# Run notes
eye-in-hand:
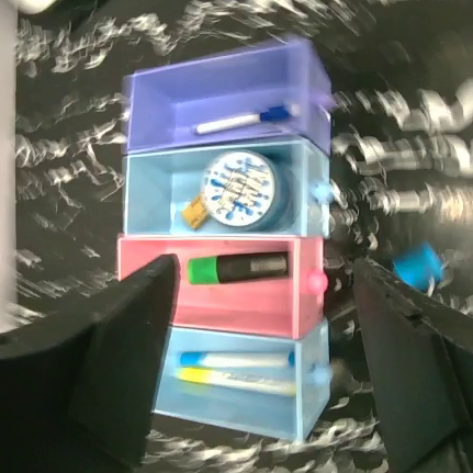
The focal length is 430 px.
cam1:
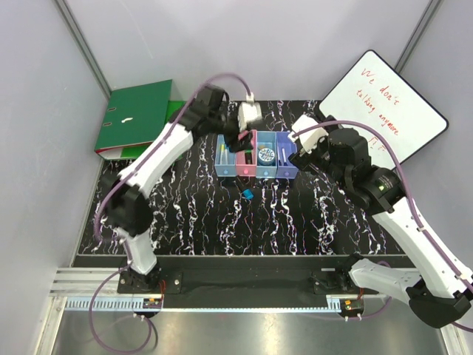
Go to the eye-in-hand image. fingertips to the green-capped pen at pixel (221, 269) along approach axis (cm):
13
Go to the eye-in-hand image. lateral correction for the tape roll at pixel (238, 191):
left
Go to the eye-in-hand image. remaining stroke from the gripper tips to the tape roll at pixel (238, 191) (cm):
15
